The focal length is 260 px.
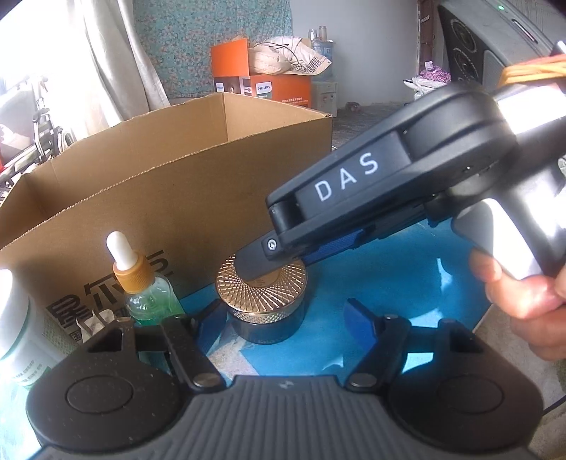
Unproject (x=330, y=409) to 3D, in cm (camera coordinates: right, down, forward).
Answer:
(1.0, 3.8, 5.1)

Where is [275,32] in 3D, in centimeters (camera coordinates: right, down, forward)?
(-8.3, -173.9, 169.8)

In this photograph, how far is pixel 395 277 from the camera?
218 mm

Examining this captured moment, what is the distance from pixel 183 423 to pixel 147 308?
0.357ft

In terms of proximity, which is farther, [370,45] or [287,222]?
[370,45]

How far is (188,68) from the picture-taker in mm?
1531

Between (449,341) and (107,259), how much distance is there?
0.19 metres

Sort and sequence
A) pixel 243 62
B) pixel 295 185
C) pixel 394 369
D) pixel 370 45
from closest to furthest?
pixel 394 369 < pixel 295 185 < pixel 243 62 < pixel 370 45

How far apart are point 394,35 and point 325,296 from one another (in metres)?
3.48

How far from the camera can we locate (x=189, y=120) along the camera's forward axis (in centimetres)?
32.5

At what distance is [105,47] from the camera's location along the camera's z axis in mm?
695

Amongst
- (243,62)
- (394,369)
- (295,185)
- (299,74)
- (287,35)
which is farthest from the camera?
(287,35)

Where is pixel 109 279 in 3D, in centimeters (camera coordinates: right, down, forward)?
(-12.3, 2.7, 15.4)

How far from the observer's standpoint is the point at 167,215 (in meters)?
0.16

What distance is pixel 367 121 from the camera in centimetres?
215.5

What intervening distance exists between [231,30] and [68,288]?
215.6 cm

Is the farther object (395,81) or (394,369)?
(395,81)

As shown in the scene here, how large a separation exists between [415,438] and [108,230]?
0.17 meters

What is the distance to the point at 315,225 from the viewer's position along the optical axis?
9.4cm

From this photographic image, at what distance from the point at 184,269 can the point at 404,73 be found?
3732 mm

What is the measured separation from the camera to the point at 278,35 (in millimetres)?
1731

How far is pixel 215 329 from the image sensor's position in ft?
0.41

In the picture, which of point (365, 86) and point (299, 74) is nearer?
point (299, 74)
